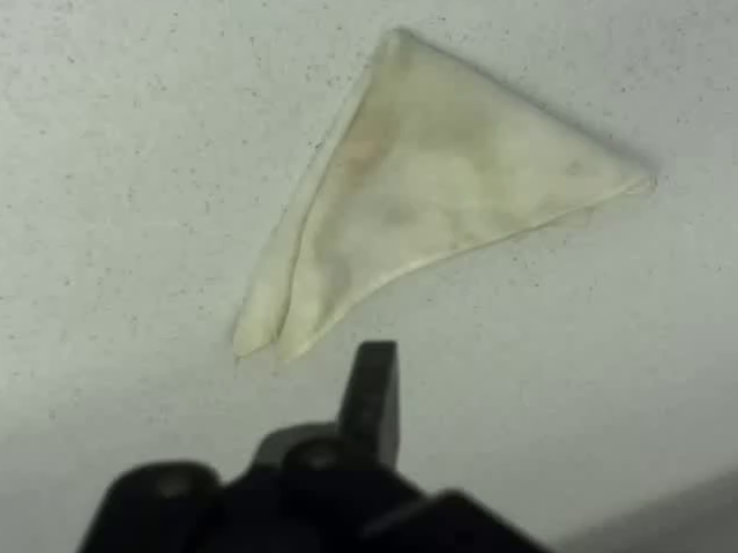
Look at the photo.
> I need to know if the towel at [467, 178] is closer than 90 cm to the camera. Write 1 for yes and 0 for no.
1
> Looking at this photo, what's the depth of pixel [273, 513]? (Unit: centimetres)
11.5
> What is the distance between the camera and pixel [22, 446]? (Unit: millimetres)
557
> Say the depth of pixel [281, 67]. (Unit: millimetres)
442
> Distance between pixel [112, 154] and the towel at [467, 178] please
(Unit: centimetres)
19.0
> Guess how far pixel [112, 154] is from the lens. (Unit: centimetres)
45.4
